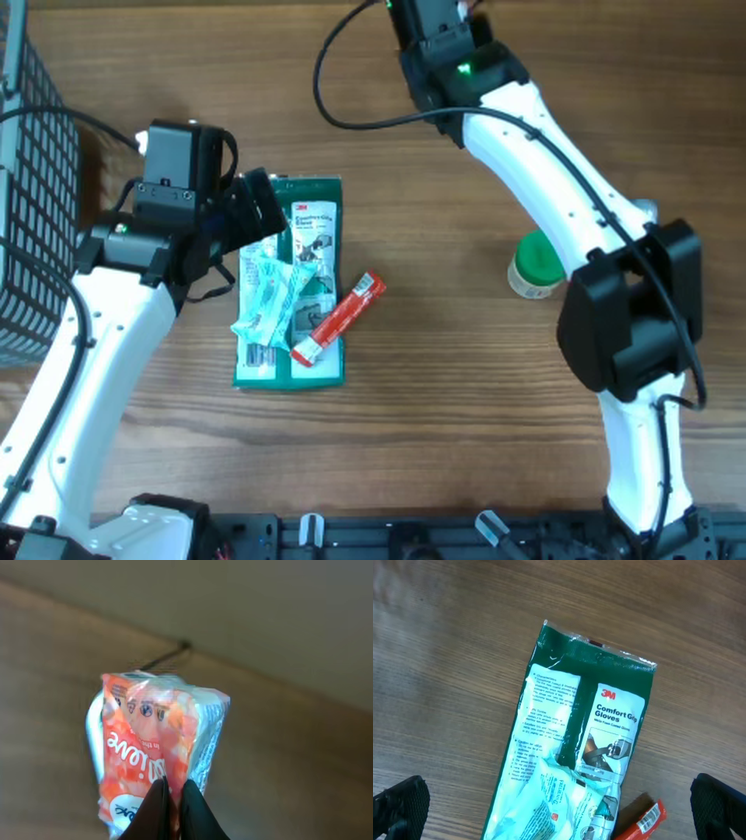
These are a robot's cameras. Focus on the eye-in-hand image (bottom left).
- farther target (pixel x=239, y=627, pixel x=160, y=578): pixel x=239, y=627
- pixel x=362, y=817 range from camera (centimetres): 38.4
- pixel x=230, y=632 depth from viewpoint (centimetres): 31.2
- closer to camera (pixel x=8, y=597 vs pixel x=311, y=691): pixel x=8, y=597
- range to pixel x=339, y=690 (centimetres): 41.1
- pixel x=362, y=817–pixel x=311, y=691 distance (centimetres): 20.1
